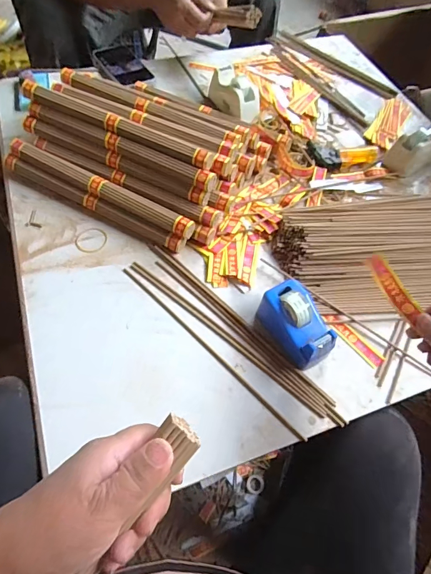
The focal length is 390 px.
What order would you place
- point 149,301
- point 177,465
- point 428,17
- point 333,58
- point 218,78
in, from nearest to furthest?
1. point 177,465
2. point 149,301
3. point 218,78
4. point 333,58
5. point 428,17

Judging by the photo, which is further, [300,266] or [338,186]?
[338,186]

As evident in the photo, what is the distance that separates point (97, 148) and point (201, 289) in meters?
0.293

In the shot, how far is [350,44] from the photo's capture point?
35.78 inches

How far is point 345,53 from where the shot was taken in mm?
903

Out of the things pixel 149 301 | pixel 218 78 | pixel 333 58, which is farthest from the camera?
pixel 333 58

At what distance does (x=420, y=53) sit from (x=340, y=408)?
1.181 m

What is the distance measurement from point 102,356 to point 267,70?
0.688 m

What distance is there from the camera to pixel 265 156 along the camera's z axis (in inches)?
25.56

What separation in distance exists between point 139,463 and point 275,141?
60.0 centimetres

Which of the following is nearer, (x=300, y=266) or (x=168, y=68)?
(x=300, y=266)

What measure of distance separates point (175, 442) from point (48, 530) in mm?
77

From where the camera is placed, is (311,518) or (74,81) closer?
(311,518)

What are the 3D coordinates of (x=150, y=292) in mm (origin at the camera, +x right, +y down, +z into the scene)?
(-87, 7, 523)

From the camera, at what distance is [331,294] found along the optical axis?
1.726 ft

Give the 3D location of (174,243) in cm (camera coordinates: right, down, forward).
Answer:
(-5.7, -6.1, 54.5)

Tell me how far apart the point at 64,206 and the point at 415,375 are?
0.541 meters

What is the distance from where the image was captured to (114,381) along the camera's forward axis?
0.455 m

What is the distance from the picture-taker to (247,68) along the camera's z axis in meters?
0.810

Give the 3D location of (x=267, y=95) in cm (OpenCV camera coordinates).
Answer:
(9.8, -36.6, 74.0)

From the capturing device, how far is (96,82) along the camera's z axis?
0.654 metres

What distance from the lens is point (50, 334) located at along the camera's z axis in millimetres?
472

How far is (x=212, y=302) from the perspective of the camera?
1.707ft
